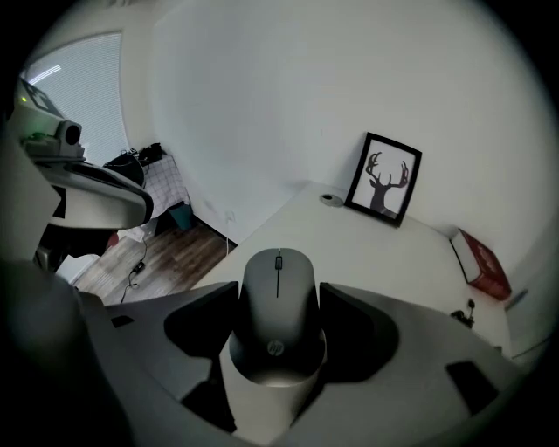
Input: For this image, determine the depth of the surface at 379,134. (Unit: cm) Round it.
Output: 25 centimeters
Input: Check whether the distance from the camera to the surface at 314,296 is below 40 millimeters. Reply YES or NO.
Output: NO
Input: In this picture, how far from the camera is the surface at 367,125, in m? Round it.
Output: 0.25 meters
